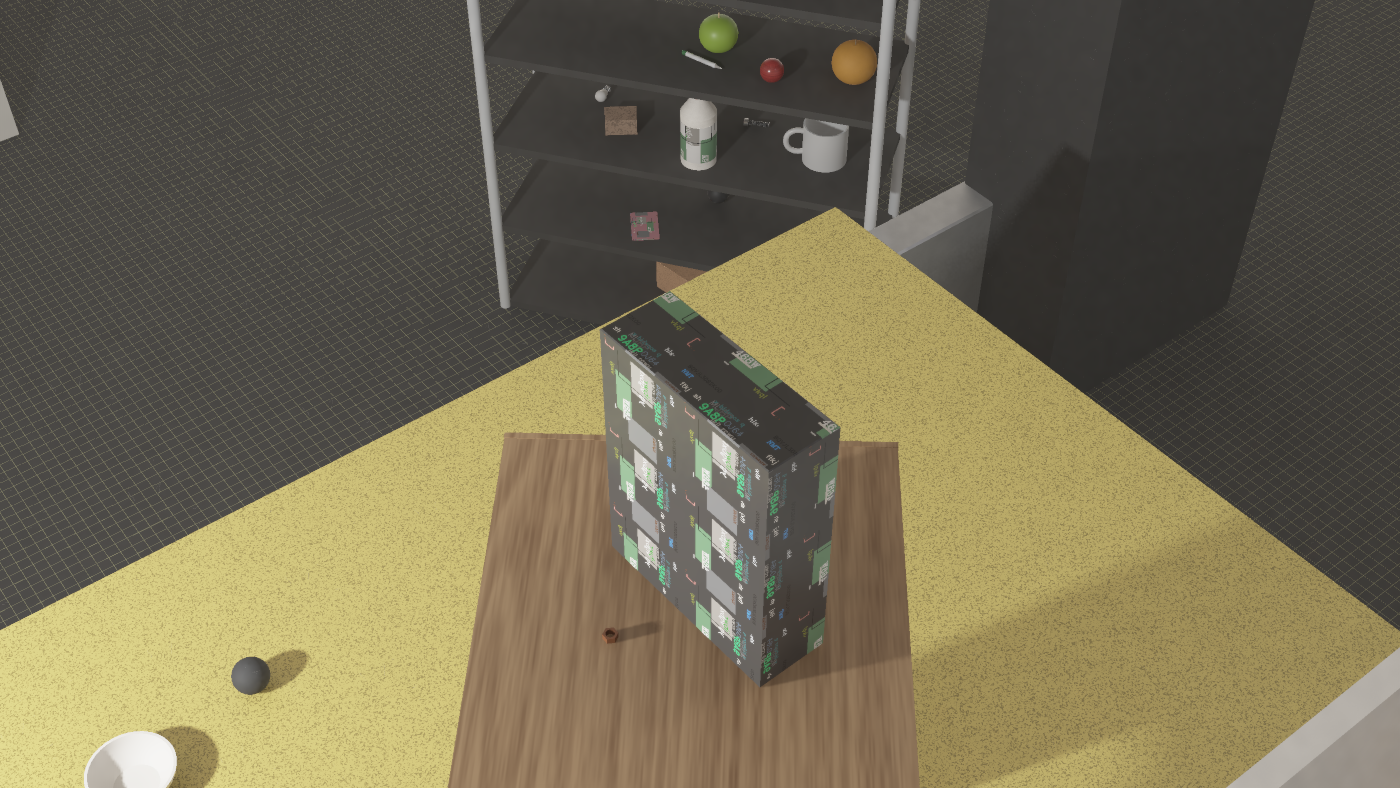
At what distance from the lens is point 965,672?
1817 mm

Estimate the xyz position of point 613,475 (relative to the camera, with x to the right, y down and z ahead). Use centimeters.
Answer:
(-5.9, 5.6, 116.7)

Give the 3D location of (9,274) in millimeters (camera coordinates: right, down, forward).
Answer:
(-1449, -251, 3579)

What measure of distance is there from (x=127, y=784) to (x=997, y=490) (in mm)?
1008

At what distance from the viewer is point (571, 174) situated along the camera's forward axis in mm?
3474

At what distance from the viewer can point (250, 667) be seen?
69.86 inches

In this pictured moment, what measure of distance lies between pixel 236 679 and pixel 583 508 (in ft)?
2.25

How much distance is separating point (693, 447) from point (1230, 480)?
2332 mm

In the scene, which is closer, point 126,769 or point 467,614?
point 126,769

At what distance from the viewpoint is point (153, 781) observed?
1718 mm

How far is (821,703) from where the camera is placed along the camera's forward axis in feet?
3.71

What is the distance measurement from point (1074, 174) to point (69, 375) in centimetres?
196.5

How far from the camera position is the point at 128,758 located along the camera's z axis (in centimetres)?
173.1

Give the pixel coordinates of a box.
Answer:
(719, 484)

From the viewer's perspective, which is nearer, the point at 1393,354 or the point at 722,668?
the point at 722,668

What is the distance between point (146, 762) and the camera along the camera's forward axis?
1732mm

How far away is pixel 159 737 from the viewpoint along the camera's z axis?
67.84 inches

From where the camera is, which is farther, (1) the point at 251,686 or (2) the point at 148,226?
(2) the point at 148,226
